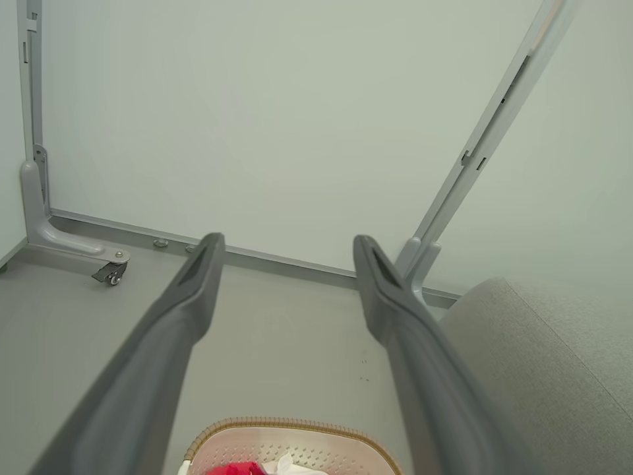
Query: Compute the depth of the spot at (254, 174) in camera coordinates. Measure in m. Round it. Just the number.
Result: 0.76
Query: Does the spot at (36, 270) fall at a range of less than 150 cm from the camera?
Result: yes
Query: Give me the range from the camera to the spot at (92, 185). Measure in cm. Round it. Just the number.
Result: 70
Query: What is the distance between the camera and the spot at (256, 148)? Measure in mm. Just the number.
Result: 729
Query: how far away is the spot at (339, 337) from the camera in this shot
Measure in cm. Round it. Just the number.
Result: 84
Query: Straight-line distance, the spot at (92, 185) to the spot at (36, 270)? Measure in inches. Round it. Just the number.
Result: 9
